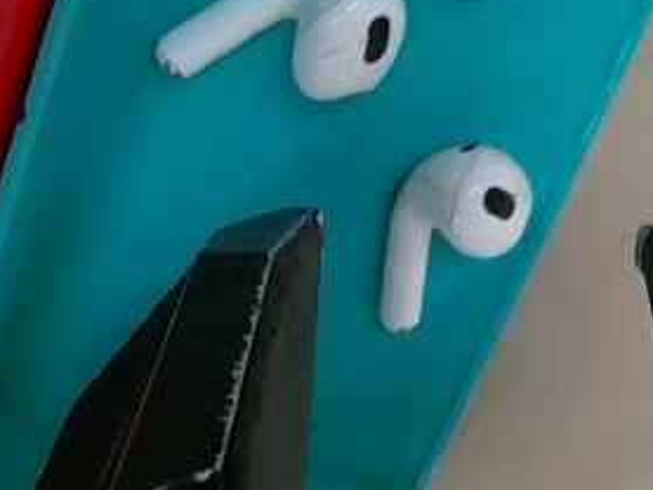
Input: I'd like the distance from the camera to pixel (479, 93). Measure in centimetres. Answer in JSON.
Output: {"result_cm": 13.0}
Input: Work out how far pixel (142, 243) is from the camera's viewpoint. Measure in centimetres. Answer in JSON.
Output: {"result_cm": 13.3}
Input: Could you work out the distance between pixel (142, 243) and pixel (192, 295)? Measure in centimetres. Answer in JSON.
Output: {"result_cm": 5.5}
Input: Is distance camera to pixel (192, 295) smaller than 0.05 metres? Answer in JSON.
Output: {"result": false}
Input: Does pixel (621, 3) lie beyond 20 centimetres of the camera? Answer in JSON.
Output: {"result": false}
